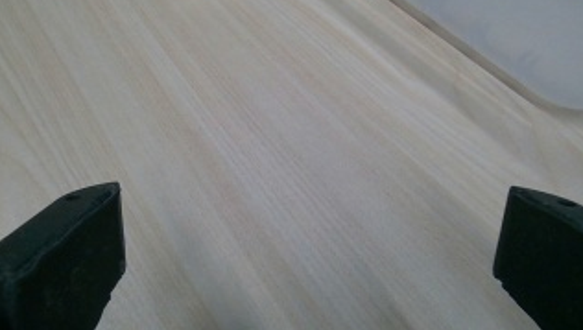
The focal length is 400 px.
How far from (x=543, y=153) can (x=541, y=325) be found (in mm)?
102

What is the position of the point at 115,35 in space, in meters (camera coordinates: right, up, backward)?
(-0.085, 0.062, -0.188)

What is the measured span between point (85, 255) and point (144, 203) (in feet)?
0.237

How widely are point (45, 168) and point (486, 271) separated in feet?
0.529

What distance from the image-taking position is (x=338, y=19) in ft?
0.664

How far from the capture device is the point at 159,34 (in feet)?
0.624

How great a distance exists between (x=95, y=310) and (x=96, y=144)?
0.310ft

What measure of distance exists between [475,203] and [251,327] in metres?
0.091

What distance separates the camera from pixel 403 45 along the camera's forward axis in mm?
195

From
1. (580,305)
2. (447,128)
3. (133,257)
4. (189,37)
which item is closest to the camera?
(580,305)

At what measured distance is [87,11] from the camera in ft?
0.645

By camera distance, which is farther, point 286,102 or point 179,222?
point 286,102

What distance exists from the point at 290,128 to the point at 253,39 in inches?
2.20

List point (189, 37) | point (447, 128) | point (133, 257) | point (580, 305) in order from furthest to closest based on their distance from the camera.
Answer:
point (189, 37), point (447, 128), point (133, 257), point (580, 305)

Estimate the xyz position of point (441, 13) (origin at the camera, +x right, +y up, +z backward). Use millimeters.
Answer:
(70, 71, -191)

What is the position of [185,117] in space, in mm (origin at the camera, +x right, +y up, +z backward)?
(-44, 20, -163)

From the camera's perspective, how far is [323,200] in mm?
146

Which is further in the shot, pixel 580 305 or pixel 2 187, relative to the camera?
pixel 2 187

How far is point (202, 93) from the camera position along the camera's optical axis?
0.561ft

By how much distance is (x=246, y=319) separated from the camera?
0.121 m

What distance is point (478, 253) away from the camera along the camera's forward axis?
13.9 centimetres

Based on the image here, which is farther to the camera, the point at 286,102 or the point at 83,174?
the point at 286,102

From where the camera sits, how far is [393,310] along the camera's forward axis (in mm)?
126
